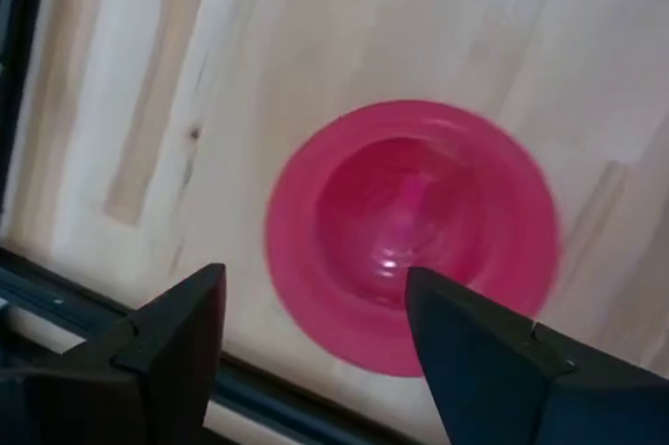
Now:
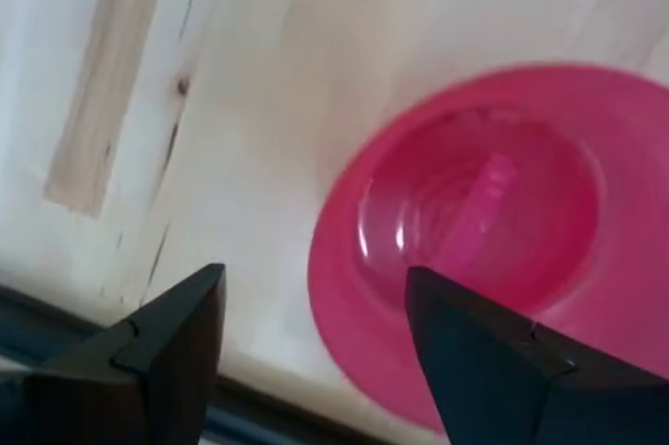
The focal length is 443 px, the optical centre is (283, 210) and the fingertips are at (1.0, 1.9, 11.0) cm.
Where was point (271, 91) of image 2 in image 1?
[254, 135]
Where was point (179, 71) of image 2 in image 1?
[193, 123]
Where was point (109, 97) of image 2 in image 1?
[148, 143]
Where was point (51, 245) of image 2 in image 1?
[106, 249]
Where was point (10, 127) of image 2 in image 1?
[84, 166]
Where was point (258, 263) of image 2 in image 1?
[247, 262]
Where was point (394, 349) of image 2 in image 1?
[361, 328]
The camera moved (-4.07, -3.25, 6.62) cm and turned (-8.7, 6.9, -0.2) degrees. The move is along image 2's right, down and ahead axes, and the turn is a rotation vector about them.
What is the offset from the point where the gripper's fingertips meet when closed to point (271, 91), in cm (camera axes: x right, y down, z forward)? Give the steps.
Same point in image 1: (254, 135)
Lens distortion: small
Without the rotation = (254, 135) rotated by (8.7, -6.9, 0.2) degrees = (198, 61)
Parallax in x = 198 − 271 = -73 px
Pixels from centre = 198 − 283 = -85 px
Depth = (focal length × move right − pixels from centre × move ahead) / parallax = (443 × (-4.07) − (-85) × 6.62) / (-73) = (-1803.01 − (-562.7)) / (-73) = -1240.31 / (-73) = 17.0 cm
Right of the camera = (x − centre x) × depth / focal length = (271 − 283) × 17.0 / 443 = -0.5 cm
Down from the camera = (y − centre y) × depth / focal length = (91 − 210) × 17.0 / 443 = -4.6 cm
From the fingertips = (right, down, depth) − fingertips = (-0.5, -4.6, 17.0) − (1.0, 1.9, 11.0) = (-1.5, -6.5, 6.0) cm
If I closed now, would that point be between the fingertips? no
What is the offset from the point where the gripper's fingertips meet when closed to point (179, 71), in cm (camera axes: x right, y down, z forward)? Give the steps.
Same point in image 1: (193, 123)
Lens distortion: small
Without the rotation = (193, 123) rotated by (8.7, -6.9, 0.2) degrees = (131, 46)
Parallax in x = 131 − 179 = -48 px
Pixels from centre = 131 − 283 = -152 px
Depth = (focal length × move right − pixels from centre × move ahead) / parallax = (443 × (-4.07) − (-152) × 6.62) / (-48) = (-1803.01 − (-1006.24)) / (-48) = -796.77 / (-48) = 16.6 cm
Right of the camera = (x − centre x) × depth / focal length = (179 − 283) × 16.6 / 443 = -3.9 cm
Down from the camera = (y − centre y) × depth / focal length = (71 − 210) × 16.6 / 443 = -5.2 cm
From the fingertips = (right, down, depth) − fingertips = (-3.9, -5.2, 16.6) − (1.0, 1.9, 11.0) = (-4.9, -7.1, 5.6) cm
If I closed now, would that point be between the fingertips? no
